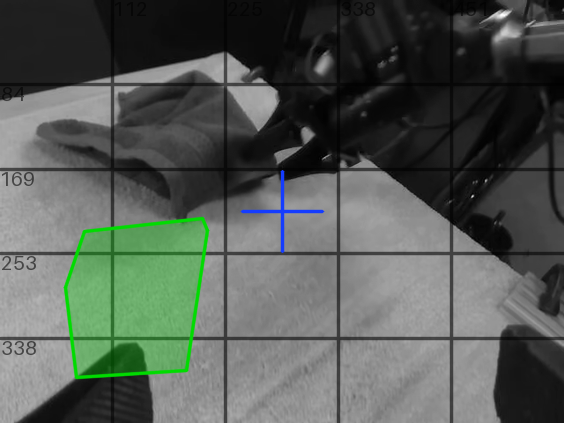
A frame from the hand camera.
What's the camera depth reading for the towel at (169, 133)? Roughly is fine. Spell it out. Twenty-two inches
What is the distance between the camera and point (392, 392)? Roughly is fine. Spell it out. Nineteen inches
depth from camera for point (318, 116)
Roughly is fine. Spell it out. Eighteen inches
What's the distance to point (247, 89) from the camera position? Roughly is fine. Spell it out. Thirty-one inches
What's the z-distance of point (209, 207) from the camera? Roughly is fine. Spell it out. Twenty-three inches
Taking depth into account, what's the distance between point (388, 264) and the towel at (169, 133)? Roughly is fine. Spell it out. Eleven inches
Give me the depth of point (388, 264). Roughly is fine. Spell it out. Twenty-four inches
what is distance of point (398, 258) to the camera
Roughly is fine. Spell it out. Twenty-five inches
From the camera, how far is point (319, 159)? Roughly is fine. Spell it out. Twenty-one inches
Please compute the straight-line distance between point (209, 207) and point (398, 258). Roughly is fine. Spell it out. Nine inches
